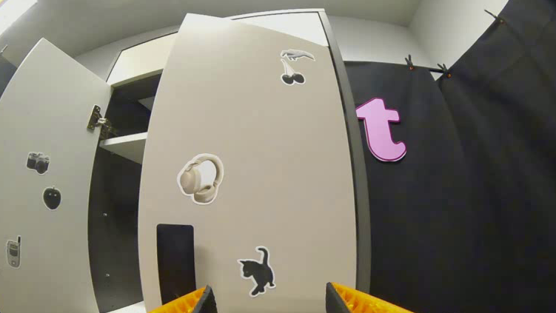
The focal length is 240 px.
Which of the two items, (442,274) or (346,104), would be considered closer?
(346,104)

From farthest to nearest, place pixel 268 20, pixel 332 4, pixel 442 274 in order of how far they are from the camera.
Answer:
1. pixel 332 4
2. pixel 442 274
3. pixel 268 20

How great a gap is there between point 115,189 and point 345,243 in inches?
19.58

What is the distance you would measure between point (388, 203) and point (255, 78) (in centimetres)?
60.4

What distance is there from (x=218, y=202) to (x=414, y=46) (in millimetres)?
1967

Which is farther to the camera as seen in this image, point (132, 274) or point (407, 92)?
point (407, 92)

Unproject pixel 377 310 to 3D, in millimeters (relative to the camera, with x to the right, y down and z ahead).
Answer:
(56, 92, 93)

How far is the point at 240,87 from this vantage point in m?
0.306

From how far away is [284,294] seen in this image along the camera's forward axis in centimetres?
22.5

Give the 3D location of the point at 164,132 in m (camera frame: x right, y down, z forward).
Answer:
(-0.137, -0.036, 0.263)

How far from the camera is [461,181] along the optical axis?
2.093 feet

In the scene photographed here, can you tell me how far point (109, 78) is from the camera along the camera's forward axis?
1.364 ft

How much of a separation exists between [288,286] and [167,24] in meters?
2.309

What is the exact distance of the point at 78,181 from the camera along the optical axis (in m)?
0.327

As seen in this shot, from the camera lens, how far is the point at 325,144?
0.292 meters

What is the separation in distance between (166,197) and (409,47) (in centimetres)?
194.8

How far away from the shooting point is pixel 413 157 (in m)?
0.713

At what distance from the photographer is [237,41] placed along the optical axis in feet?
1.104

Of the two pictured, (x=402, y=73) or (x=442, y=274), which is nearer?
(x=442, y=274)

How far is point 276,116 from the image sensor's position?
0.983 feet

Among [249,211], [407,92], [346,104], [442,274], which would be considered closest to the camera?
[249,211]

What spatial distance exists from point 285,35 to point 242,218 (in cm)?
34.0

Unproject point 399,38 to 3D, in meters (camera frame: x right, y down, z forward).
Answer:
(0.976, -1.096, 1.482)
